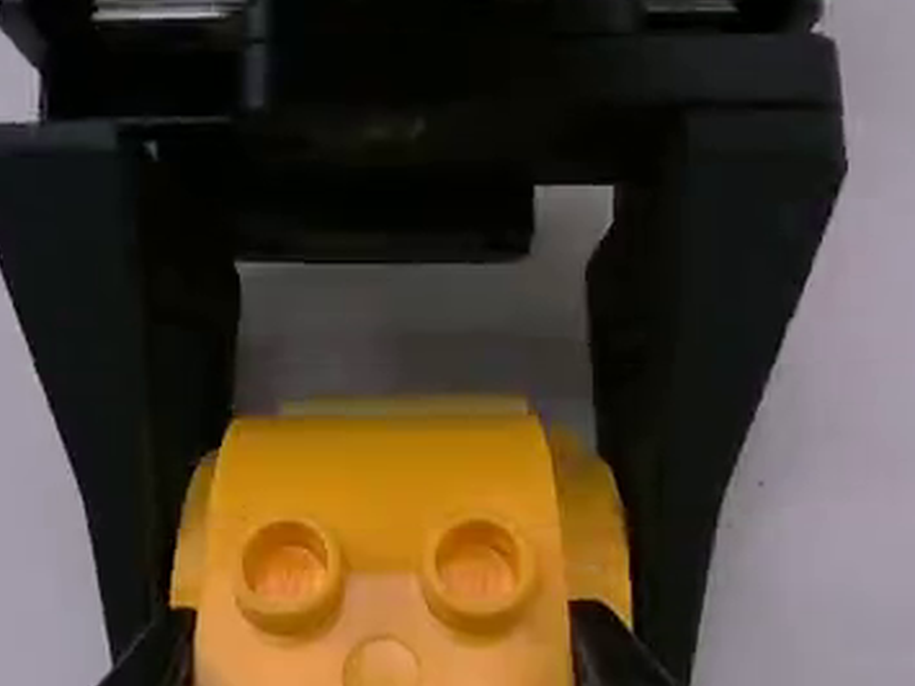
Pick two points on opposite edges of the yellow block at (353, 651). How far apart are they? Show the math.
Real size ~ 3.2 cm
Edge pixels: (196, 650), (567, 653)
Size in the image = sqrt((567 - 196)**2 + (653 - 650)**2) = 371 px
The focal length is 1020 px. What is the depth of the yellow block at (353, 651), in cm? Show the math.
Distance from the camera = focal length * real size / size in the image = 1020 * 3.2 / 371 = 8.8 cm
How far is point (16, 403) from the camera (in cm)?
17.6
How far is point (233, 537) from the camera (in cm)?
9.2
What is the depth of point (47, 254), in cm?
11.1
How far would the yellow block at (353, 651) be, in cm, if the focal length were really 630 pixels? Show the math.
Distance from the camera = focal length * real size / size in the image = 630 * 3.2 / 371 = 5.4 cm
